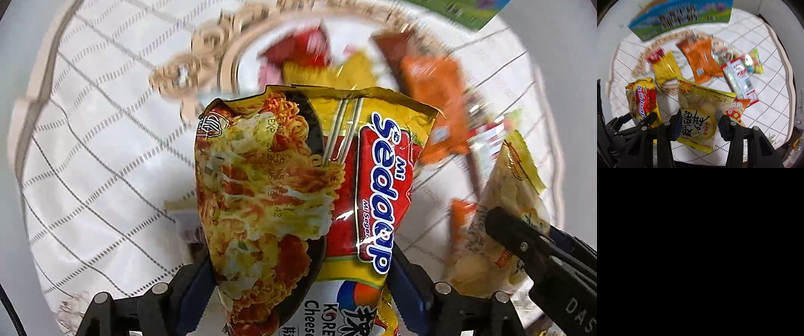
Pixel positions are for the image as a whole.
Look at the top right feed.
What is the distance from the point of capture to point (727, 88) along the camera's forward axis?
0.193 metres

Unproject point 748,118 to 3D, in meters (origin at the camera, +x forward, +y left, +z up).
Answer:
(0.164, -0.122, -0.079)

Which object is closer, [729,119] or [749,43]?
[729,119]

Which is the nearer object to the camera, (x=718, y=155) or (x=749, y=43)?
(x=718, y=155)

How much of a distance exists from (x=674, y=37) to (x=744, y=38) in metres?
0.214

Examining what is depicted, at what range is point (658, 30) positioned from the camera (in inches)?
7.87

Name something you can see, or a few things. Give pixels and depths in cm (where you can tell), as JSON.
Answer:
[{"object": "yellow egg-cake snack bag", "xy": [700, 113], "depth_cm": 8.7}, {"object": "orange pack", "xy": [700, 59], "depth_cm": 19.4}, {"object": "orange mushroom-print bag", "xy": [736, 110]}, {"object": "red pack", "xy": [656, 55]}, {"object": "yellow pack", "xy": [667, 69], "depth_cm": 19.6}, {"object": "candy bag", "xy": [752, 63], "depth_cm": 17.5}]

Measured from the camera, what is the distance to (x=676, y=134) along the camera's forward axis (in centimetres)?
7.0

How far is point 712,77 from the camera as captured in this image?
0.640ft

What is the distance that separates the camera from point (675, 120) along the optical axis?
0.081 m

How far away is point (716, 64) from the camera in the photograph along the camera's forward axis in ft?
0.627

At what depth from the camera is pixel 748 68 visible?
0.586 ft

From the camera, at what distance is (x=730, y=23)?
18.4cm

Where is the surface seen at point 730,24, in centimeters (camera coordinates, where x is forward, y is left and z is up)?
(18.4, -9.9, 20.1)

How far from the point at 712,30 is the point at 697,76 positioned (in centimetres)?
14.5

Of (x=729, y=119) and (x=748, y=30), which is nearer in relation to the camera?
(x=729, y=119)

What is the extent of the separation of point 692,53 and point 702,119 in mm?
165
